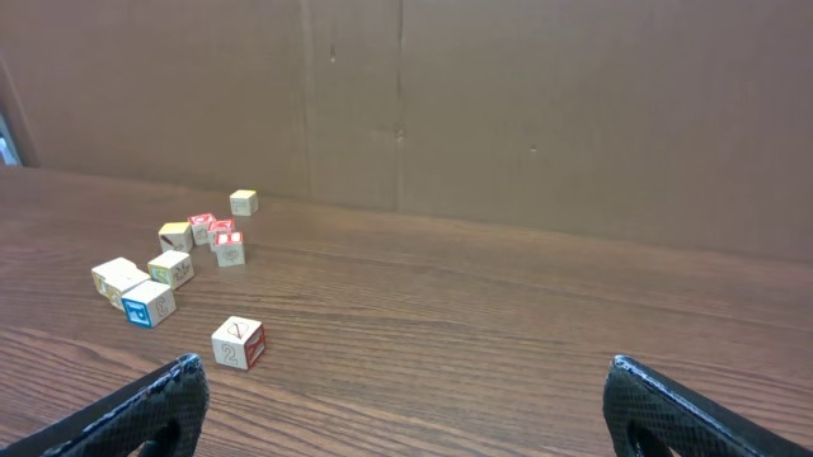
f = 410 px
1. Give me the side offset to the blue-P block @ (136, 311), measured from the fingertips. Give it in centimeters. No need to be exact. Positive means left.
25
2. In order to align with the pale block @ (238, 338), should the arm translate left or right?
left
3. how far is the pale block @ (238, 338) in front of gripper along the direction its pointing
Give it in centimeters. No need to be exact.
19
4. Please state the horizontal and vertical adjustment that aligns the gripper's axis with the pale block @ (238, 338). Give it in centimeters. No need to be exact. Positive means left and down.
[14, 15]
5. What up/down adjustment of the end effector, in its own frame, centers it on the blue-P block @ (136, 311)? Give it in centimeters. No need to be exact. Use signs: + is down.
16
